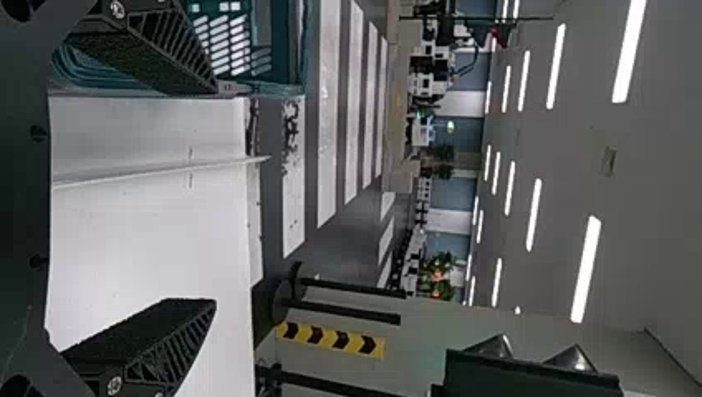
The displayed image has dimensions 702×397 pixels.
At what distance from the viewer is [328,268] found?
385.1cm

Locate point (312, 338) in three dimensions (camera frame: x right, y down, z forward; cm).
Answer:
(-28.0, 101.5, 256.4)

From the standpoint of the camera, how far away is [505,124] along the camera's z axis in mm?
9494

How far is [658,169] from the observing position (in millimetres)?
2762

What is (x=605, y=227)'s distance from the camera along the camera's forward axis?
3511mm

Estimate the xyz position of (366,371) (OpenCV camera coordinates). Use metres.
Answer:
(0.108, 1.222, 2.499)

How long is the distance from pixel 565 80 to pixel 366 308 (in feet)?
14.78

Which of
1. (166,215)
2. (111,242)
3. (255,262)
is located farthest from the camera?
(255,262)

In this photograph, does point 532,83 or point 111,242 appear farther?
point 532,83

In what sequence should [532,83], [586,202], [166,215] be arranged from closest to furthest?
[166,215]
[586,202]
[532,83]

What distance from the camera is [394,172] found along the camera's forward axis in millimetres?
6933

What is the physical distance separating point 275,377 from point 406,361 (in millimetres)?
1031

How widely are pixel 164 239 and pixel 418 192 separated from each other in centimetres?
1457.4

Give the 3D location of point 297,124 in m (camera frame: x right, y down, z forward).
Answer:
(-0.404, -0.540, 2.688)

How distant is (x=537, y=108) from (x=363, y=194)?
12.693 ft

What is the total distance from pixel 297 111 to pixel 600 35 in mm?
3776

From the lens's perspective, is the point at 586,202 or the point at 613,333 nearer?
the point at 613,333

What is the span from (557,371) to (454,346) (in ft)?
3.31

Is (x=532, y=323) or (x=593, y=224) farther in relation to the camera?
(x=593, y=224)

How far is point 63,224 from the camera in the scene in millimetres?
320

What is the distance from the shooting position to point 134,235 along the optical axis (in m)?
0.40

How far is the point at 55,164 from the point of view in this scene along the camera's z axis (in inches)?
12.67

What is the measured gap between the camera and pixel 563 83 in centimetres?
524.5
